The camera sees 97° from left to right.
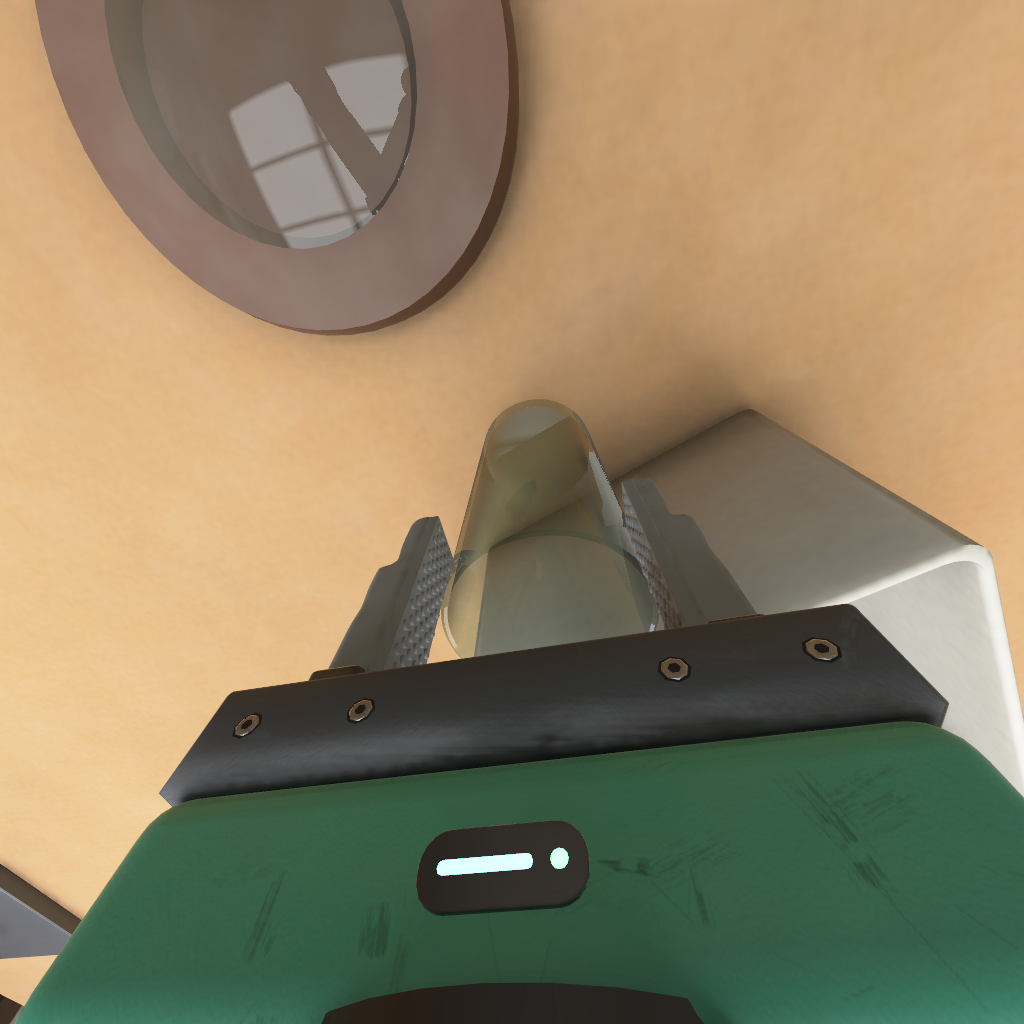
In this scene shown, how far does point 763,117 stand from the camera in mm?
213

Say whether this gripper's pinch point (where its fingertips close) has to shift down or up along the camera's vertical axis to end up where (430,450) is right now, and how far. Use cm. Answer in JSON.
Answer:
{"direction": "up", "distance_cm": 4.4}

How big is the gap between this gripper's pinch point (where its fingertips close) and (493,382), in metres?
0.14

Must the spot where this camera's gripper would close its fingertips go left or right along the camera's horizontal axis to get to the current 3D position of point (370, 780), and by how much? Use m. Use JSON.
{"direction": "left", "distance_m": 0.028}

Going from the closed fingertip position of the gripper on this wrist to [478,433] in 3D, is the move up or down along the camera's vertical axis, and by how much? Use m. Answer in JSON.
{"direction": "up", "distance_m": 0.054}

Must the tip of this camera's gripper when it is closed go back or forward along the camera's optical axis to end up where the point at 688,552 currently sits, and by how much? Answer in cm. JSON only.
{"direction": "back", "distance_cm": 5.3}

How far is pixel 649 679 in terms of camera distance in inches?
2.64

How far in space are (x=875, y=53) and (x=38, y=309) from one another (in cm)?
44.9

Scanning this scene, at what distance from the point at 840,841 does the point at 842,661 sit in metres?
0.03

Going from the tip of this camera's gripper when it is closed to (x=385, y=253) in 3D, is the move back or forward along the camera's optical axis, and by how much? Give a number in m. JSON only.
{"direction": "forward", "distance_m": 0.052}

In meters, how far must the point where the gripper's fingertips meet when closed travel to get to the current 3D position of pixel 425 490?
0.16

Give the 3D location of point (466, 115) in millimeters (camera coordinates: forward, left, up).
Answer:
(192, 19, 169)

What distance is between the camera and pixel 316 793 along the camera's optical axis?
6.3 cm

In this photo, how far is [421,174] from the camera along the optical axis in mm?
202

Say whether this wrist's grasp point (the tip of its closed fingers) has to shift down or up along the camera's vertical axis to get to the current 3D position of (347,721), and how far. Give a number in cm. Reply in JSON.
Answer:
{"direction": "down", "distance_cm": 3.0}

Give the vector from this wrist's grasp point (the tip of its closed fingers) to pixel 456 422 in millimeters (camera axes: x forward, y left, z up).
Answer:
(121, 43, 60)

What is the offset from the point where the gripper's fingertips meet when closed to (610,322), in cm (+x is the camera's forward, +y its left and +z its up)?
(9.1, -4.8, 11.1)

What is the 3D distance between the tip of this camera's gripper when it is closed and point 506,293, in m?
0.15

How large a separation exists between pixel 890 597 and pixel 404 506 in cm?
28.0

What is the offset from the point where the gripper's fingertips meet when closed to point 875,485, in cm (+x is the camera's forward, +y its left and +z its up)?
(1.0, -13.3, 1.4)
